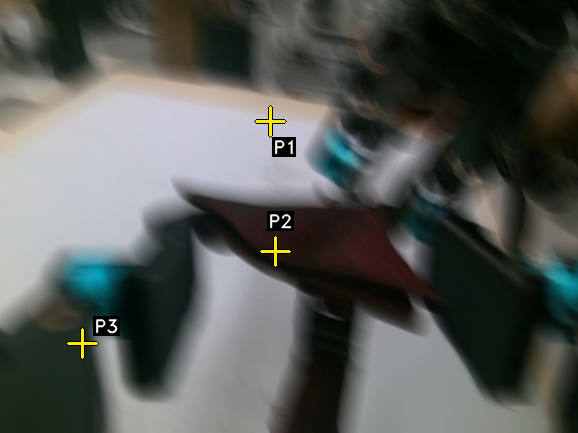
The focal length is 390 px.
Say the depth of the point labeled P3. ~5.7 centimetres
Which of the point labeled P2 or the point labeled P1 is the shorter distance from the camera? the point labeled P2
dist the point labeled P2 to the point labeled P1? ~43.8 centimetres
